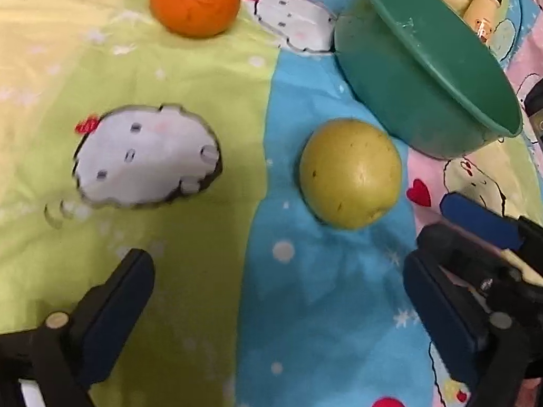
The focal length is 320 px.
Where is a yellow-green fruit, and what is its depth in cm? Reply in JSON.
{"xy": [350, 167], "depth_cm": 14.6}
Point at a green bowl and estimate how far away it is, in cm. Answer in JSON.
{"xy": [435, 86], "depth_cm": 19.3}
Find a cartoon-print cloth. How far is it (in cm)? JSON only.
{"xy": [39, 131], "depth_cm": 12.5}
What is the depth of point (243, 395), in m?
0.106
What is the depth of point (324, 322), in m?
0.142
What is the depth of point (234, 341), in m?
0.119
